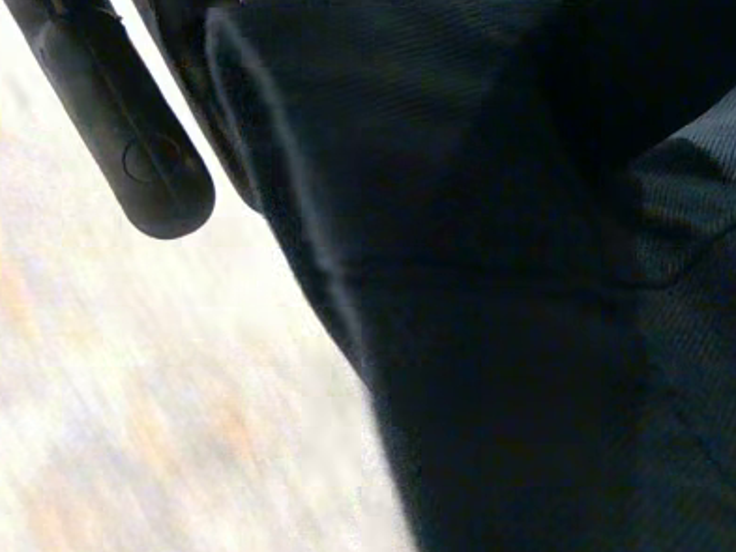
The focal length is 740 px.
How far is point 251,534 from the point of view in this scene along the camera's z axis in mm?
557

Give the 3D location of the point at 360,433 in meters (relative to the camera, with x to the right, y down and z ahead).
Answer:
(-0.006, 0.122, 0.583)

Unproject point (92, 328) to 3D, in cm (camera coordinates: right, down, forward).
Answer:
(-21.7, 4.1, 58.2)

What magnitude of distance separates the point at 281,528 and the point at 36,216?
31.8 cm

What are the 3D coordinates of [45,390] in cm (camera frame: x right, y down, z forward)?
(-24.7, 8.7, 56.8)

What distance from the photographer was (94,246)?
598 mm

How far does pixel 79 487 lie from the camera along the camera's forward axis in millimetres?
554

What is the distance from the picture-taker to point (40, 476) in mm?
553

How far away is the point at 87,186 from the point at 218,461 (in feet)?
0.824

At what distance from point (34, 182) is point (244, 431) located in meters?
0.271

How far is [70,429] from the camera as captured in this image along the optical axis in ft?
1.846

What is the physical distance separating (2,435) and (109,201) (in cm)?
19.8

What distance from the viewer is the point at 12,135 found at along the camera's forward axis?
0.614 meters

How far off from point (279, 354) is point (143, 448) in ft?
0.406

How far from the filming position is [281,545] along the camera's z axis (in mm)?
557

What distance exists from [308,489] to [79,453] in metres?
0.174

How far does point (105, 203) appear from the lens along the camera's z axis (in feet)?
1.993

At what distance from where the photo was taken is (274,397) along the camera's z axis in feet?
1.911
